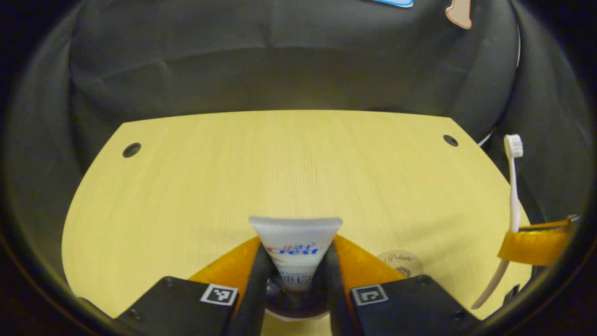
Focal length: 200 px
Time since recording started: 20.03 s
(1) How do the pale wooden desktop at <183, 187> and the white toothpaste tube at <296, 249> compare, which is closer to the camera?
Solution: The white toothpaste tube
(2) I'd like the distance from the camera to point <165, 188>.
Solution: Around 32.6 cm
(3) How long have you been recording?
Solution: 20.03 seconds
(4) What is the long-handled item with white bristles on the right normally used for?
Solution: Brushing
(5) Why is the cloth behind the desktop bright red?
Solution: The cloth behind the desktop is actually black, not red.
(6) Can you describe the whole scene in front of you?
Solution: A pale wooden desktop with two dark round holes near its back corners stands in front of a black cloth backdrop. A gripper with orange fingers is at a white tube near the front, and a toothbrush is held by another orange piece on the right. A round, light-coloured disc with printing on it lies on the desktop.
